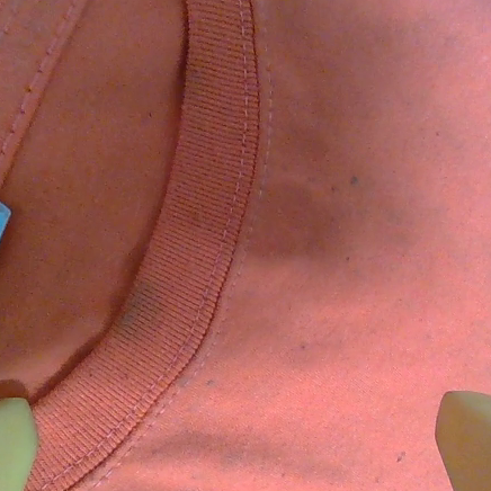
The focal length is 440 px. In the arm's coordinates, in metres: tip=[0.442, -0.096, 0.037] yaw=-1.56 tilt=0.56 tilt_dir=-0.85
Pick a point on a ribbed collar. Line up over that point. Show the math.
Ribbed collar: at (199, 242)
Spot straight below the gripper: (208, 390)
Error right in the image ≈ -0.001 m
Error up in the image ≈ 0.036 m
Image right, in the arm's axes = (cos(yaw), sin(yaw)) = (cos(-1.56), sin(-1.56)) = (0.011, -1.000)
Image up, in the arm's axes = (-sin(yaw), cos(yaw)) = (1.000, 0.011)
Move = error right × image right + error up × image up = -0.001 × (0.011, -1.000) + 0.036 × (1.000, 0.011) = (0.036, 0.001) m
Target = tip + move = (0.442, -0.096) + (0.036, 0.001) = (0.478, -0.095) m
Distance to move = √(0.036² + 0.001²) = 0.036 m
Lined up before moving (within 0.02 m)? 0.036 ≥ 0.02, so no
